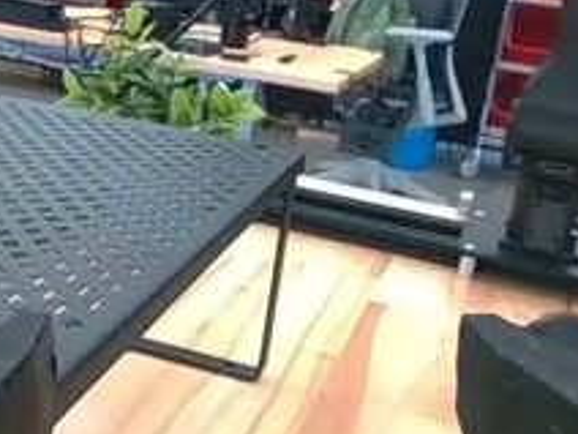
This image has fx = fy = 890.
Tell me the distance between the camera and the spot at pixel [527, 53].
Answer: 4.438 metres.
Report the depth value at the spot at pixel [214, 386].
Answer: 0.509 metres.
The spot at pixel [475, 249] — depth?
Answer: 0.751 metres.
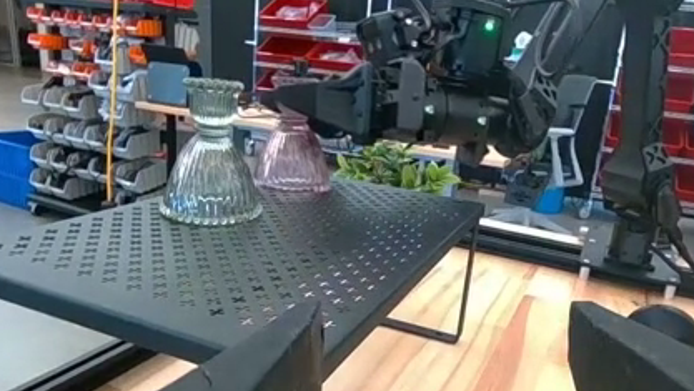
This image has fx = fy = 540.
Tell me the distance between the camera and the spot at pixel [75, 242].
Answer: 0.319 metres.
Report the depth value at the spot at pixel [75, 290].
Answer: 0.263 metres.
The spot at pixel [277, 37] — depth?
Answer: 5.151 metres.
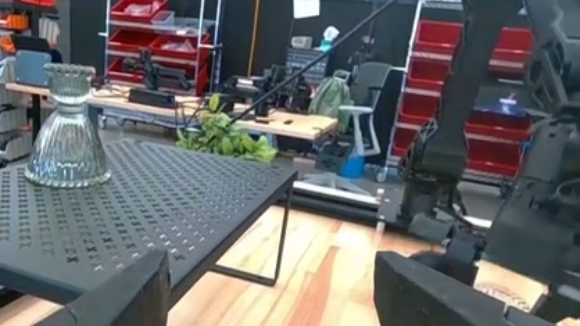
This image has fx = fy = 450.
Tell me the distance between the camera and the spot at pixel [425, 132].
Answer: 0.715 metres.
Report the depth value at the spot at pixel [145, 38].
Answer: 4.858 metres.
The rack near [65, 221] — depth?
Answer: 0.274 metres.
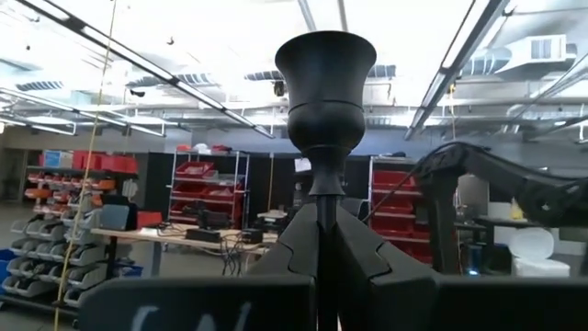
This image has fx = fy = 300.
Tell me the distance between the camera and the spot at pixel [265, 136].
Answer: 5.281 metres.
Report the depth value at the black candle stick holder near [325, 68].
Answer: 0.090 metres.
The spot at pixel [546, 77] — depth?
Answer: 3.808 metres.
